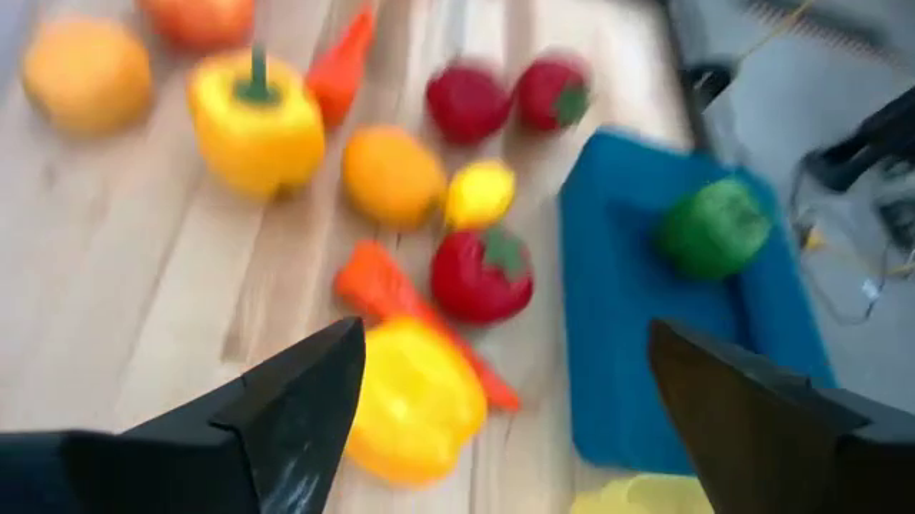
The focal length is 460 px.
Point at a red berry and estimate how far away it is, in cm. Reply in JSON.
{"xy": [468, 100], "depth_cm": 35.3}
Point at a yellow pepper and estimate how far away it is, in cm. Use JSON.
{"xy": [421, 411], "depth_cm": 22.4}
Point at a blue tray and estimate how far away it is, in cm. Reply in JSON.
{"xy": [631, 179], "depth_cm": 41.2}
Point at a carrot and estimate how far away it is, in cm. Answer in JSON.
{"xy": [373, 284], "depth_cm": 28.5}
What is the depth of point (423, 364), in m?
0.23
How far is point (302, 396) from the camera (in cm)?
7.5
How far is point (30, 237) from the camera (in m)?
0.26
